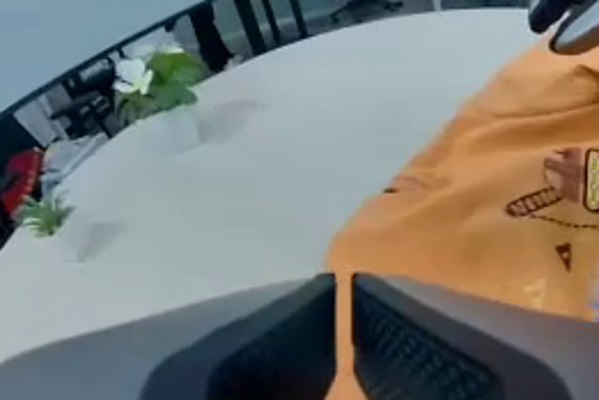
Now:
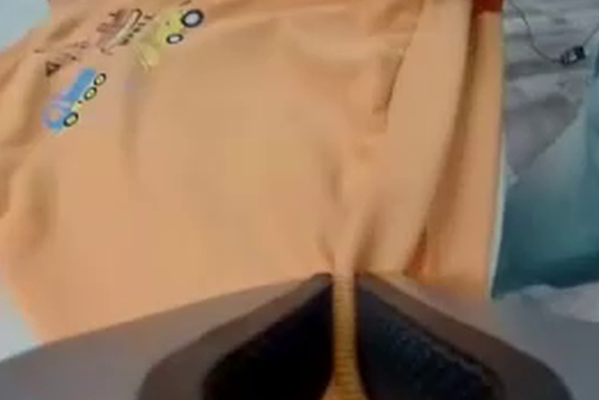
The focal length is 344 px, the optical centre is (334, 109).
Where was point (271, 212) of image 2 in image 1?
out of view
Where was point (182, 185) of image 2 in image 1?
out of view
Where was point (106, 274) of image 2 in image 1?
out of view
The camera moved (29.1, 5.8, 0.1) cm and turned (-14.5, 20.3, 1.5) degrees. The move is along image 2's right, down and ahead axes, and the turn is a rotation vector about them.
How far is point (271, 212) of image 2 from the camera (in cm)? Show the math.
In image 1: out of view, so can't triangulate
Depth by eye ~ 15.0 cm
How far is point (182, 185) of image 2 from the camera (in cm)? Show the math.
In image 1: out of view, so can't triangulate
Depth by eye ~ 15.9 cm
